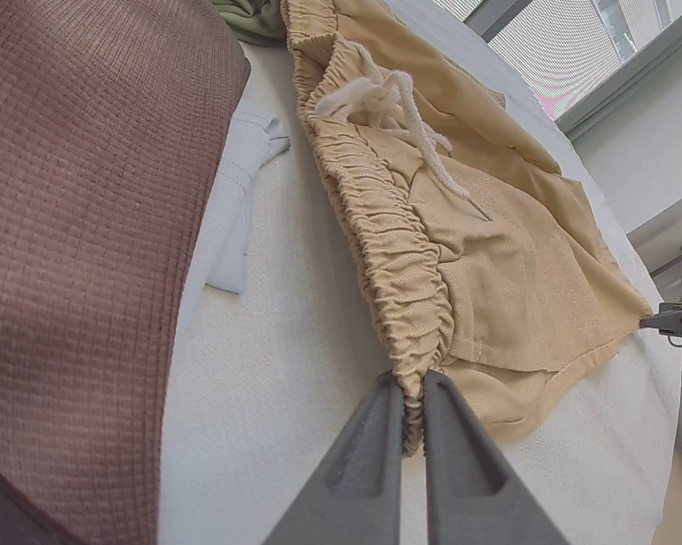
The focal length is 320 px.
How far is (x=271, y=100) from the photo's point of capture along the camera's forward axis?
0.150 m

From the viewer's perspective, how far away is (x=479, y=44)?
84.1cm

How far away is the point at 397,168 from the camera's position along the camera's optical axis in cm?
12.5

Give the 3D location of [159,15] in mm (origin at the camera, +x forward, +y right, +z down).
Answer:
(90, -75, -92)

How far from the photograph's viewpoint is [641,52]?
1.017 meters

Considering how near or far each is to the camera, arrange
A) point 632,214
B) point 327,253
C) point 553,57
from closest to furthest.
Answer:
1. point 327,253
2. point 553,57
3. point 632,214

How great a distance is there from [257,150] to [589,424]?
27.2cm

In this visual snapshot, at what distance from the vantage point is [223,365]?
0.092 m

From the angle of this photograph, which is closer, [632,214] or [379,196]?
[379,196]

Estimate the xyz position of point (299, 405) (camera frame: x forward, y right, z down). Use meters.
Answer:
(0.099, -0.014, 0.041)

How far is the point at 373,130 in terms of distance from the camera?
0.133 m

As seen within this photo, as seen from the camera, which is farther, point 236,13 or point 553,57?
point 553,57

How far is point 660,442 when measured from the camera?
244 millimetres

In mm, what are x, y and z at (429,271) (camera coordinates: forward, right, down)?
(101, 29, 0)

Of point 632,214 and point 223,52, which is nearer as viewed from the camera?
point 223,52

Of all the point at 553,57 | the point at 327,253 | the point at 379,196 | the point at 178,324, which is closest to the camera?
the point at 178,324

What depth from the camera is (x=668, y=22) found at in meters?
0.854

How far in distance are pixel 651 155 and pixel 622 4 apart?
3.004 feet

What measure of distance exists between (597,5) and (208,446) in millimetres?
2016

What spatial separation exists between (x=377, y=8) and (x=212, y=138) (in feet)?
0.446

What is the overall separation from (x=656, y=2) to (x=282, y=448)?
7.827ft

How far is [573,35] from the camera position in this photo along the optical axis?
105.1cm

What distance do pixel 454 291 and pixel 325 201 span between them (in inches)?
2.80
